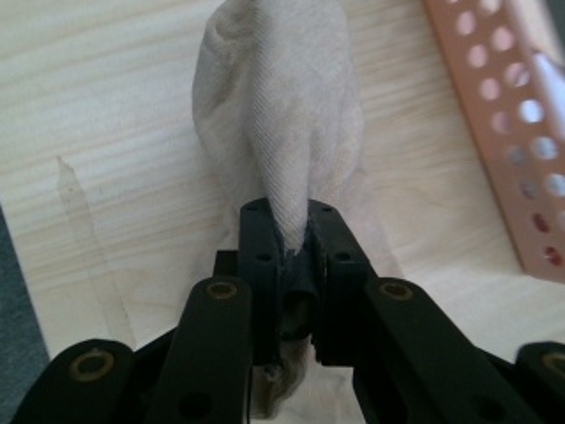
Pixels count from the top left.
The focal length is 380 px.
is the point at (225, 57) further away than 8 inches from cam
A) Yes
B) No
B)
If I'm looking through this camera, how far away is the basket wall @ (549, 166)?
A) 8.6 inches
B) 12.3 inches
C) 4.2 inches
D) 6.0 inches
D)
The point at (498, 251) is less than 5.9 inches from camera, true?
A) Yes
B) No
B)
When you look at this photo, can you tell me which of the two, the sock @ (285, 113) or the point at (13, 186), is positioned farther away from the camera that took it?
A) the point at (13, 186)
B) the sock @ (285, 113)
A)
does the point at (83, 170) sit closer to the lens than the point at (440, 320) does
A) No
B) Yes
A)
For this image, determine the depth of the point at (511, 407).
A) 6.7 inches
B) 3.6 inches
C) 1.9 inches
C)
